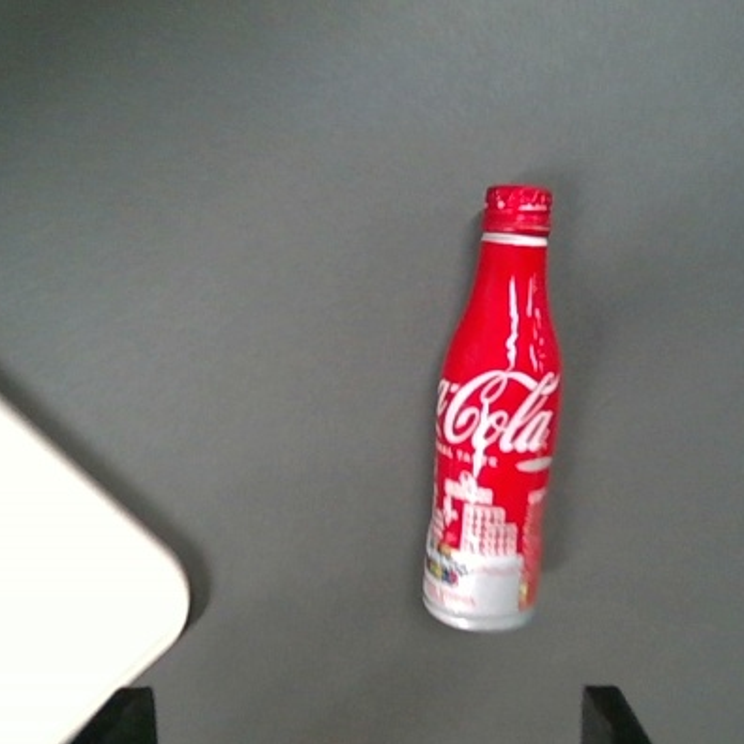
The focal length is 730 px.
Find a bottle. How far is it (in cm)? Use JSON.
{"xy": [500, 380], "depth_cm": 28.6}
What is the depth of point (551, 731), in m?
0.386
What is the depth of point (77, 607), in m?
0.363
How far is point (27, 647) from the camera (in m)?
0.368
